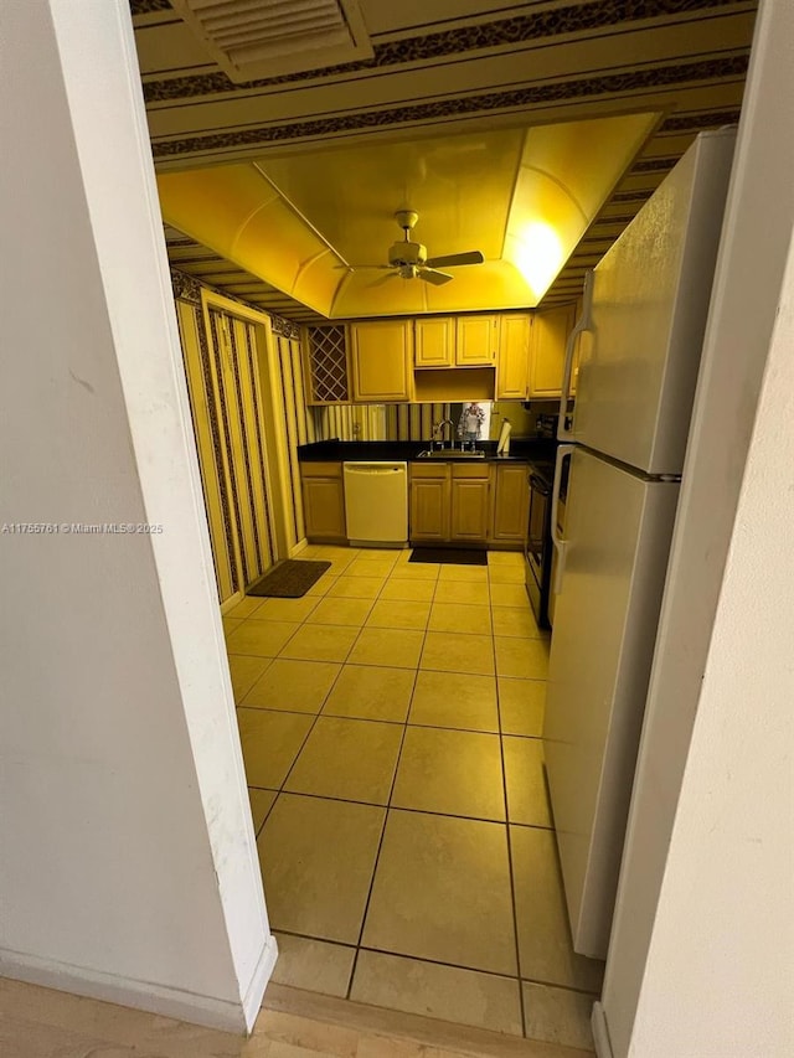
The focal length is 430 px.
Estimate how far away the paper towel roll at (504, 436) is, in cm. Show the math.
Opposite edges: (506, 419), (502, 457)
True span ≈ 36.3 cm
Apparent span = sqrt((506 - 502)^2 + (457 - 419)^2) = 38 px
Depth = focal length * true span / apparent span = 430 * 36.3 / 38 = 410.8 cm
